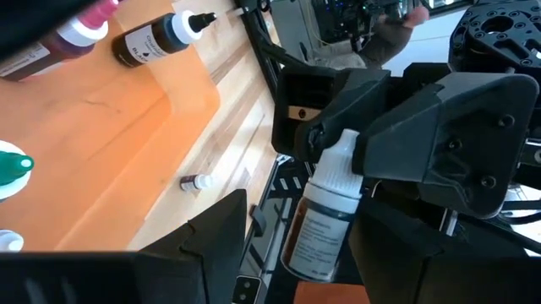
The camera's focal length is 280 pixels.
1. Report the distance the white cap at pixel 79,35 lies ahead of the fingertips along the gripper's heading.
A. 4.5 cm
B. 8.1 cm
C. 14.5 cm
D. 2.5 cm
B. 8.1 cm
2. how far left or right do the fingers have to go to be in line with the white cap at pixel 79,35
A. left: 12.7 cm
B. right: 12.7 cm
A. left: 12.7 cm
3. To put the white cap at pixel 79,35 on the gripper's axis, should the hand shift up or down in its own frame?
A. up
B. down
A. up
